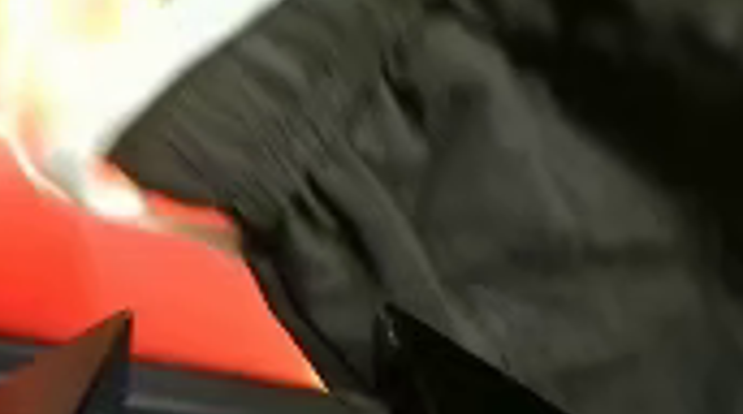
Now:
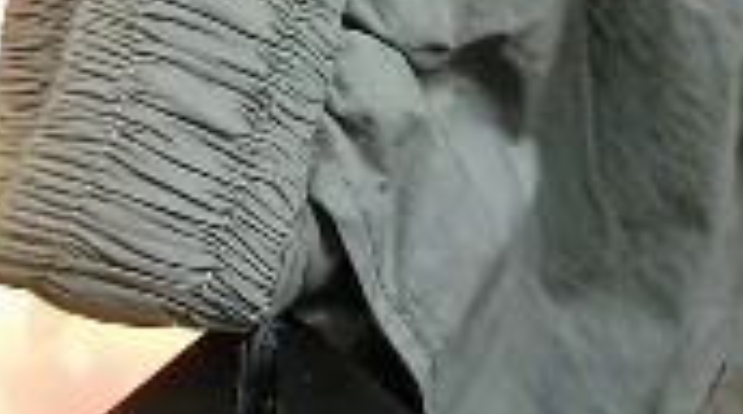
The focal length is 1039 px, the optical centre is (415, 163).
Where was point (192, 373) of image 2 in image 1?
on the gripper
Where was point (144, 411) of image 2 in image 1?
on the gripper
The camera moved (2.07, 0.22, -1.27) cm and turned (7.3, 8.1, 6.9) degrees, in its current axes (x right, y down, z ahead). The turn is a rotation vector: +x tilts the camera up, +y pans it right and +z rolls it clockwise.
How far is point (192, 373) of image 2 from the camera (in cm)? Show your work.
Same point in image 1: it moves with the camera, so can't triangulate
Depth by eye: about 13.1 cm
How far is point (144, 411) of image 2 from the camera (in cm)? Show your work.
Same point in image 1: it moves with the camera, so can't triangulate
Depth by eye: about 11.9 cm
